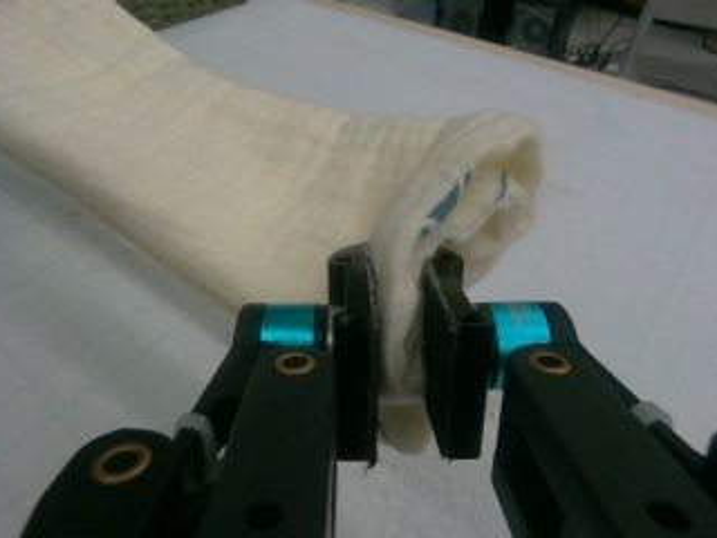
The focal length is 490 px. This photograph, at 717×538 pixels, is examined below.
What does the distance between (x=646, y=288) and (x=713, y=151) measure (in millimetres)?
150

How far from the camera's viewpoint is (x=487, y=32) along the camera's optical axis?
62.94 inches

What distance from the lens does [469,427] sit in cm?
7.8

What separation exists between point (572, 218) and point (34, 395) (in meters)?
0.26

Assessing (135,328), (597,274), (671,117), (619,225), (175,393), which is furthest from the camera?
(671,117)

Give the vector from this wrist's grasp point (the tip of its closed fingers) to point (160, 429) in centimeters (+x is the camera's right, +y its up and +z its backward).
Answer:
(-7.5, -5.1, -5.7)

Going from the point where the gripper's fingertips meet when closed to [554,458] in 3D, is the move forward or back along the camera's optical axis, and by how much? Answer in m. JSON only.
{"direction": "back", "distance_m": 0.057}

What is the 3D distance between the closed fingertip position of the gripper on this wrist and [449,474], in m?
0.08

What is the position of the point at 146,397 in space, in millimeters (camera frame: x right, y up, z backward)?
(-79, -48, -178)

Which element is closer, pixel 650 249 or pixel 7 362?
pixel 7 362

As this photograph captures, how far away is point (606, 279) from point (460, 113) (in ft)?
0.54

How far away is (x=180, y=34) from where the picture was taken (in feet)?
1.45

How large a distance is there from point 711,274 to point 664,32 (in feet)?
8.82

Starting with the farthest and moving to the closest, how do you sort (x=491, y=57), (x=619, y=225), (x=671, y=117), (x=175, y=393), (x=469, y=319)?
(x=491, y=57) > (x=671, y=117) > (x=619, y=225) > (x=175, y=393) > (x=469, y=319)

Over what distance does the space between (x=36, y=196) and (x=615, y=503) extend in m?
0.30

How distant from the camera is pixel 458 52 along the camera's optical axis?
417 mm

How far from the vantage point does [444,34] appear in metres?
0.46

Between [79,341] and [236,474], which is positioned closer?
[236,474]

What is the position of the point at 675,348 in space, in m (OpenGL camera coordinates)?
(0.129, -0.032, -0.202)

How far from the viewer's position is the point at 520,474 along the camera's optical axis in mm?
68

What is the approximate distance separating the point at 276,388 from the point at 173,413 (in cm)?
13.2

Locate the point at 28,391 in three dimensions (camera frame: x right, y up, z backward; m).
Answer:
(-0.125, -0.046, -0.179)

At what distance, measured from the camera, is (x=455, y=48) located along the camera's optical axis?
425 mm

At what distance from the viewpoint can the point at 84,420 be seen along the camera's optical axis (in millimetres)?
171

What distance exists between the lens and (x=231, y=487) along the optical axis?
4.6 cm

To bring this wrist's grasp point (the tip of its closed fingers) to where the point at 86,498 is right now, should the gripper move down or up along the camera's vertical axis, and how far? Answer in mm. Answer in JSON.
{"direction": "down", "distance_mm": 16}

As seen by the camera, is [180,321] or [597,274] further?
[597,274]
